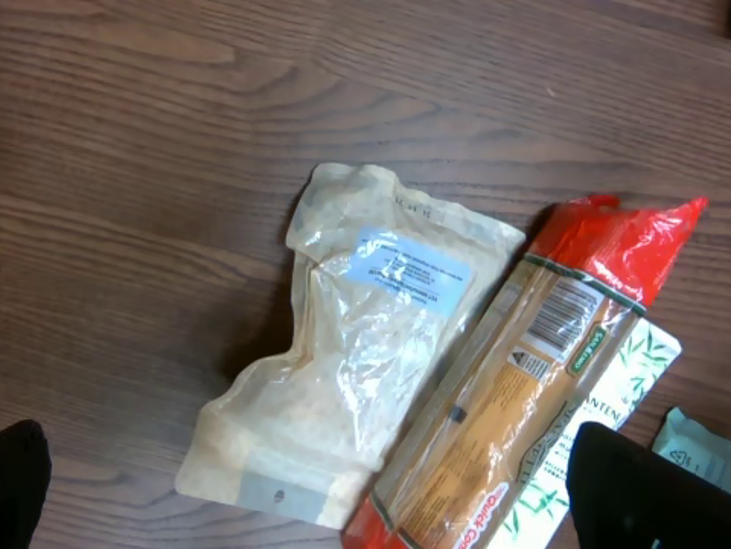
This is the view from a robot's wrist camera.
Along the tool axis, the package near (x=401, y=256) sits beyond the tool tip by 18.9 cm.
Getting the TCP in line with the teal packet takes 28.6 cm right and 19.0 cm down.
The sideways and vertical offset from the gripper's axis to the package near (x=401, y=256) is 5.8 cm right and 4.2 cm down.
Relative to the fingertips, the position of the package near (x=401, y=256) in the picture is higher.
